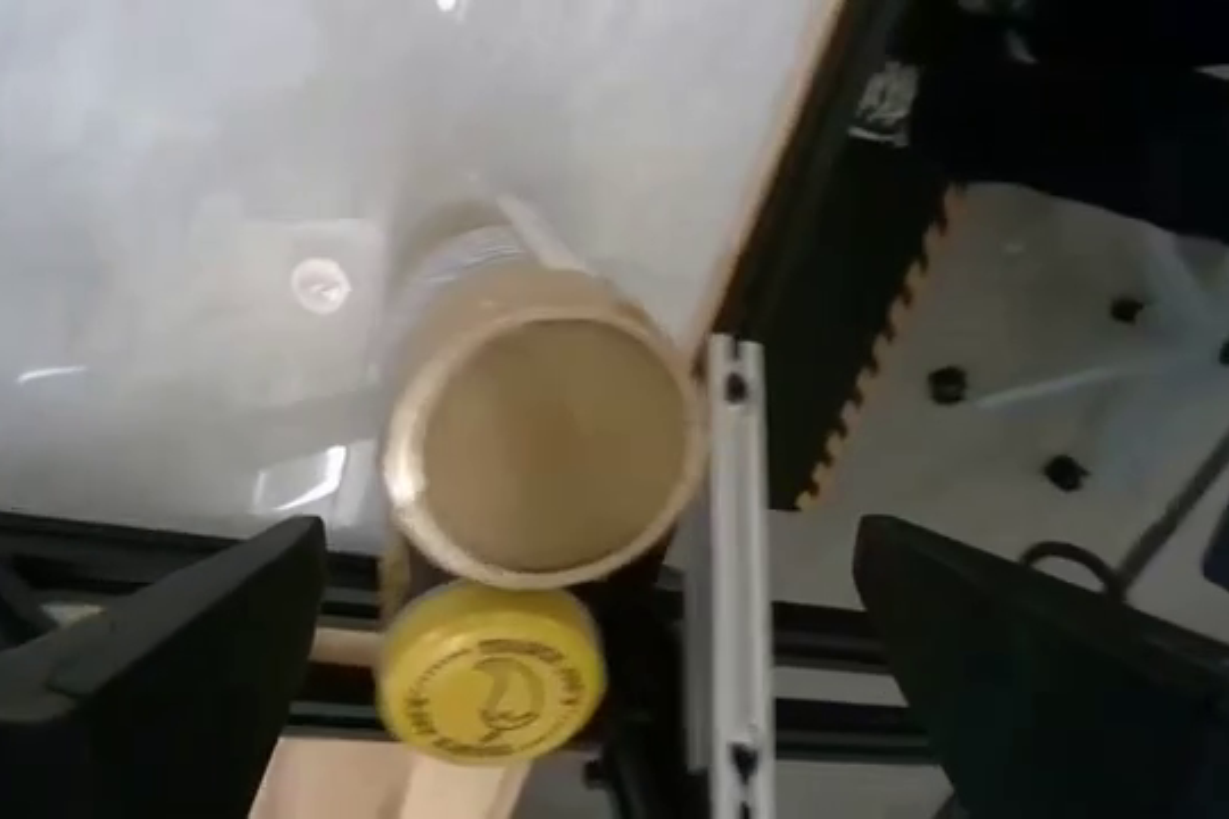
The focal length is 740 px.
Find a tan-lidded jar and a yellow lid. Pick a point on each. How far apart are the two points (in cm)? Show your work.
Tan-lidded jar: pixel (533, 444), depth ≈ 12.9 cm
Yellow lid: pixel (492, 669), depth ≈ 15.2 cm
Difference across the image ≈ 4.8 cm
Depth difference = 15.2 − 12.9 = 2.3 cm
Distance = √(difference across the image² + depth difference²) = √(4.8² + 2.3²) = 5.3 cm
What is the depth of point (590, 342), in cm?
12.3
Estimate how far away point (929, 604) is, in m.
0.089
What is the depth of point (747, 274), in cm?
24.3
